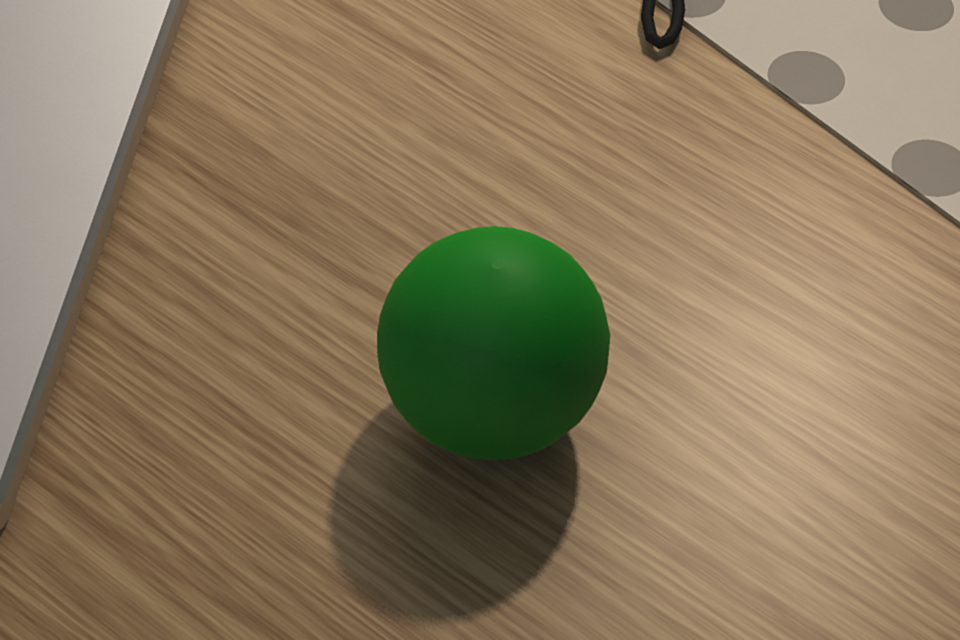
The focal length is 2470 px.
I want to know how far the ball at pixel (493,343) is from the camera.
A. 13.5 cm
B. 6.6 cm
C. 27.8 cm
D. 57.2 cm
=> D
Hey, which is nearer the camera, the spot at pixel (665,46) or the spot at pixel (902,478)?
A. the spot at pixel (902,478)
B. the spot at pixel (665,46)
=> A
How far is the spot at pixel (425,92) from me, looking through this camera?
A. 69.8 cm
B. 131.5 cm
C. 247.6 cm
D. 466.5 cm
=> A
